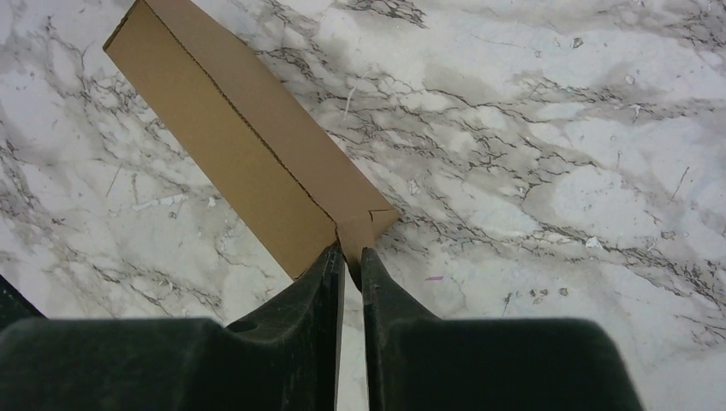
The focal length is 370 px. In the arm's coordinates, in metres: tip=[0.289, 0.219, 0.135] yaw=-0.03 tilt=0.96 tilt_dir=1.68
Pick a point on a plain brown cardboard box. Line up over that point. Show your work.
Plain brown cardboard box: at (306, 201)
Going straight down, the gripper lands at: (391, 246)
Offset right in the image ≈ -0.027 m
Offset up in the image ≈ 0.024 m
Image right, in the arm's axes = (cos(yaw), sin(yaw)) = (cos(-0.03), sin(-0.03)) = (1.000, -0.030)
Image up, in the arm's axes = (-sin(yaw), cos(yaw)) = (0.030, 1.000)
Move = offset right × image right + offset up × image up = -0.027 × (1.000, -0.030) + 0.024 × (0.030, 1.000) = (-0.026, 0.025) m
Goal = tip + move = (0.289, 0.219) + (-0.026, 0.025) = (0.263, 0.244) m
Distance to move = √((-0.026)² + 0.025²) = 0.036 m
Lined up before moving (within 0.02 m)? 0.036 ≥ 0.02, so no
